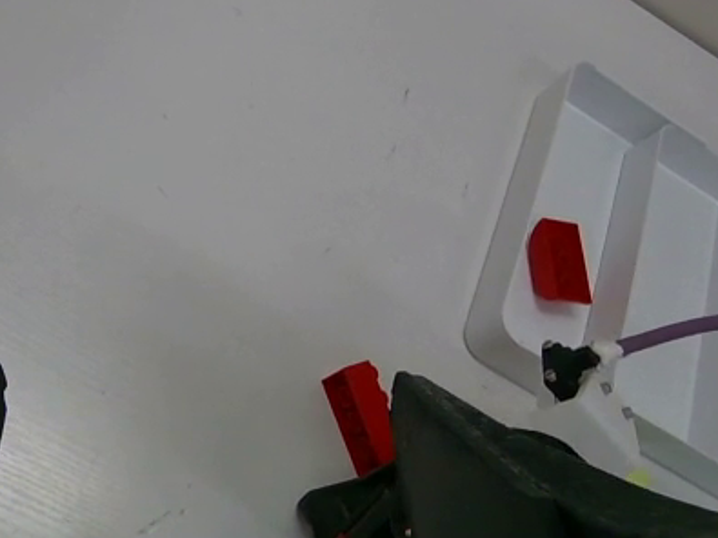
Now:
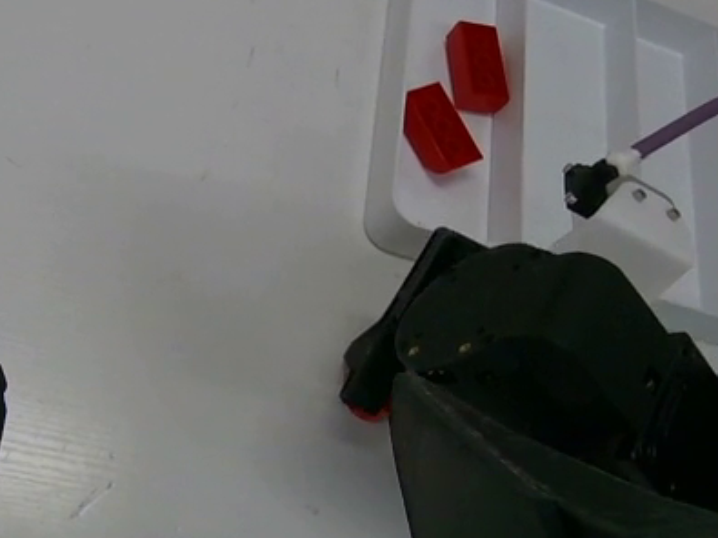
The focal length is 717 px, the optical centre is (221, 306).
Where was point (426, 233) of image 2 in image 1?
[526, 353]
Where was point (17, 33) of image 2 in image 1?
[191, 81]
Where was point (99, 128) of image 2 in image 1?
[244, 182]
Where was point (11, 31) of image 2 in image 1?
[187, 79]
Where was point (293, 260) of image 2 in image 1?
[392, 348]
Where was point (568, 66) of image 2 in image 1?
[680, 234]
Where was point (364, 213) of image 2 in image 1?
[466, 320]
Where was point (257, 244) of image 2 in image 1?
[362, 324]
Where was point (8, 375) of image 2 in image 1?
[112, 384]
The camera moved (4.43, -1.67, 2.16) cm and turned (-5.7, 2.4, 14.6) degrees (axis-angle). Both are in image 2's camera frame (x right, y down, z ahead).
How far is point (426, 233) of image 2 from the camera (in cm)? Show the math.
In image 1: (526, 353)
Lens distortion: small
Without the rotation = (526, 353) rotated by (5.7, -2.4, -14.6) degrees = (485, 209)
Disparity in x = 485 - 426 = 59 px
Pixels from centre = 485 - 221 = 264 px
Depth = (focal length * move right - pixels from centre * move ahead) / disparity = (717 * 4.43 - 264 * 2.16) / 59 = (3176.31 - 570.24) / 59 = 2606.07 / 59 = 44.2 cm
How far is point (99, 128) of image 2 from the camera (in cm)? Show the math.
In image 1: (244, 182)
Lens distortion: small
Without the rotation = (244, 182) rotated by (5.7, -2.4, -14.6) degrees = (173, 110)
Disparity in x = 173 - 99 = 74 px
Pixels from centre = 173 - 221 = -48 px
Depth = (focal length * move right - pixels from centre * move ahead) / disparity = (717 * 4.43 - (-48) * 2.16) / 74 = (3176.31 - (-103.68)) / 74 = 3279.99 / 74 = 44.3 cm
